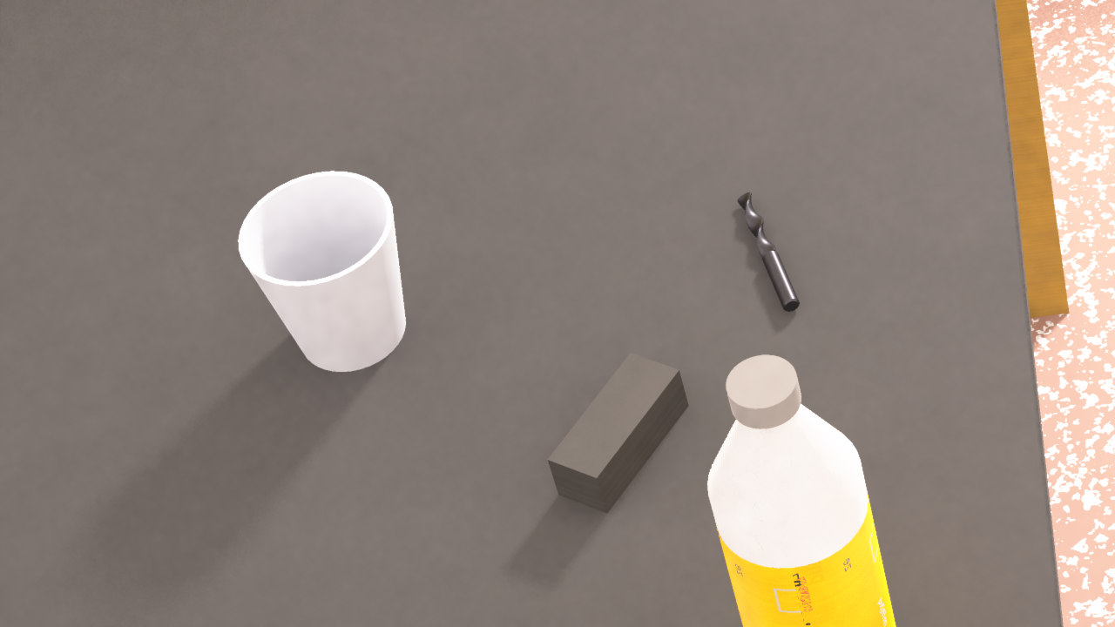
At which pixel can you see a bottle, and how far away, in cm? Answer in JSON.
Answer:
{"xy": [794, 510], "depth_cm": 141.1}

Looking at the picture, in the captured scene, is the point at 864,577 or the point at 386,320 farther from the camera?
the point at 386,320

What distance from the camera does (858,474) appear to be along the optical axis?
1.428 m

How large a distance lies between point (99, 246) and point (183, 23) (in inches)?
7.15

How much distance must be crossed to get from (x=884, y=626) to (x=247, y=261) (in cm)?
40.2

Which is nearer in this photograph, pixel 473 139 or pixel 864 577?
pixel 864 577

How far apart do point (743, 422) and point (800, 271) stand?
0.335m

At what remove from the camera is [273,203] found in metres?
1.726

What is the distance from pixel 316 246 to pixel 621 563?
26.2 centimetres

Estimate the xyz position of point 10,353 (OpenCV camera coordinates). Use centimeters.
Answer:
(-29.4, 2.2, 179.8)

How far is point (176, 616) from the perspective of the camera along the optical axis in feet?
5.401

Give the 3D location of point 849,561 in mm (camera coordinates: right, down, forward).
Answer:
(126, 107, 1440)

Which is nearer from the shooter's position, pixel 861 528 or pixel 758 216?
pixel 861 528

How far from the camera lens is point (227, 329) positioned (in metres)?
1.777

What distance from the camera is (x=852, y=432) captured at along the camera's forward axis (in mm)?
1638

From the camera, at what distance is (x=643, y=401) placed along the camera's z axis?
164.4 cm

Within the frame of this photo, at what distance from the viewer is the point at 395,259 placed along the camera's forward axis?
1708 millimetres

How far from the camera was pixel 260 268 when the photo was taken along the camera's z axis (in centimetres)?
171.8
